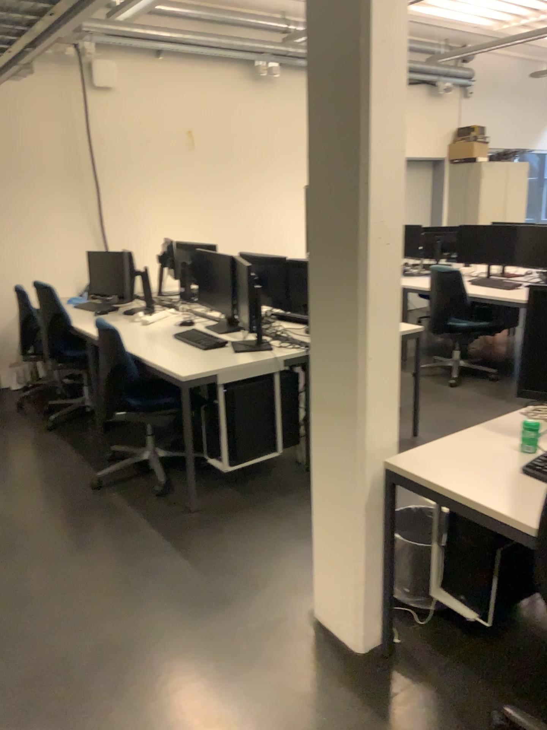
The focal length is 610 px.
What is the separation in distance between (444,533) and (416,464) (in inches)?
16.0

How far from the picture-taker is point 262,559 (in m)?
2.68

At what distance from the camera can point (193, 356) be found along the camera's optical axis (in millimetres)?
3285

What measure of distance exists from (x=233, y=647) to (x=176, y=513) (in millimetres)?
1033

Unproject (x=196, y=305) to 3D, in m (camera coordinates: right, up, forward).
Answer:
(-0.57, 0.39, 4.63)

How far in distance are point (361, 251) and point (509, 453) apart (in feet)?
2.64

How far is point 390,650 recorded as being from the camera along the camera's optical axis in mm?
2125

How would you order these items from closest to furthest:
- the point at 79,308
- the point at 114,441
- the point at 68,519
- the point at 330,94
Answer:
the point at 330,94, the point at 68,519, the point at 114,441, the point at 79,308

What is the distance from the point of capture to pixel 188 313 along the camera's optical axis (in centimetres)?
448

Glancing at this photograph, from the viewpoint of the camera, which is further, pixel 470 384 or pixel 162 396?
pixel 470 384

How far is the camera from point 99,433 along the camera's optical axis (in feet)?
13.4

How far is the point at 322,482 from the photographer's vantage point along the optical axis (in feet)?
7.00

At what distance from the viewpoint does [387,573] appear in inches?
82.1

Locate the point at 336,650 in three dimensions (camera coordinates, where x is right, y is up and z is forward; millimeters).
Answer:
(224, -1025, 2137)

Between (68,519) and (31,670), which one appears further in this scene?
(68,519)

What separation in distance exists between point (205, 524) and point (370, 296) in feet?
5.45

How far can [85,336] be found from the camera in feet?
14.0

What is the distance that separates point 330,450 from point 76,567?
133cm

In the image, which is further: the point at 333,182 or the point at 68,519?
the point at 68,519

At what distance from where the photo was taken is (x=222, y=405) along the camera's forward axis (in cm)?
320

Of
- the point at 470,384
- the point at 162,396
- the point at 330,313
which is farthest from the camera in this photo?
the point at 470,384

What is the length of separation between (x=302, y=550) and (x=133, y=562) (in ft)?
2.44

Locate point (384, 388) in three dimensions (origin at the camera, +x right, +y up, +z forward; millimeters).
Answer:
(344, -94, 1867)
